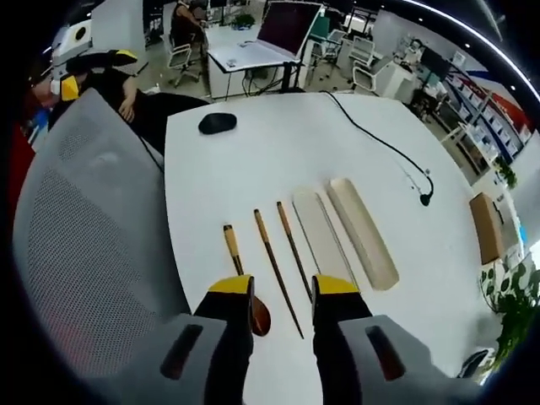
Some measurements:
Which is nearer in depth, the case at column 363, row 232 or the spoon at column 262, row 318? The spoon is nearer the lens.
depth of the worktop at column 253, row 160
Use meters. It's 0.377 m away.
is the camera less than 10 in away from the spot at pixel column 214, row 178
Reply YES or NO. NO
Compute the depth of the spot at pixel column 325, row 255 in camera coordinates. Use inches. I'd estimate 11.3 in.
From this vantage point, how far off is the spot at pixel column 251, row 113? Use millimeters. It's roughly 471 mm from the lens.
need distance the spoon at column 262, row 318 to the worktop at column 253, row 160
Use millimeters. Around 303 mm.
